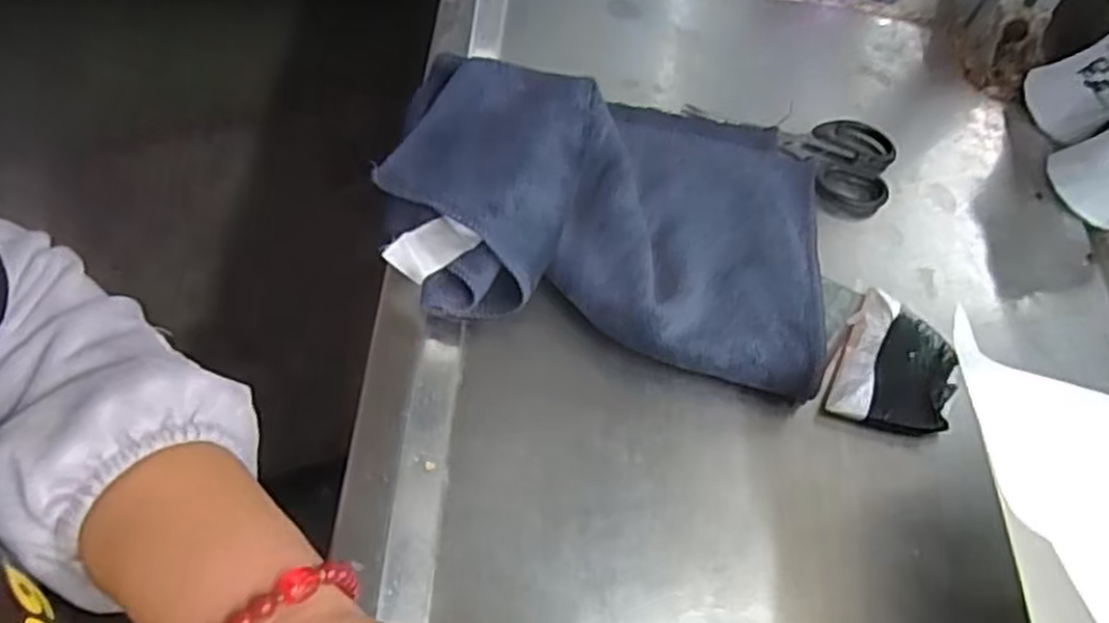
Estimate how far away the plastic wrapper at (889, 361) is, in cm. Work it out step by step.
Opposite edges: (883, 290), (846, 419)
True span ~ 7.1 cm
Span in pixels = sqrt((883 - 846)**2 + (419 - 290)**2) = 134 px
Focal length ~ 780 px
Distance = focal length * true span / span in pixels = 780 * 7.1 / 134 = 41.3 cm
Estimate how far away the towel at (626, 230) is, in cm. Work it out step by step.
Opposite edges: (373, 168), (820, 276)
True span ~ 24.9 cm
Span in pixels = sqrt((820 - 373)**2 + (276 - 168)**2) = 460 px
Distance = focal length * true span / span in pixels = 780 * 24.9 / 460 = 42.2 cm
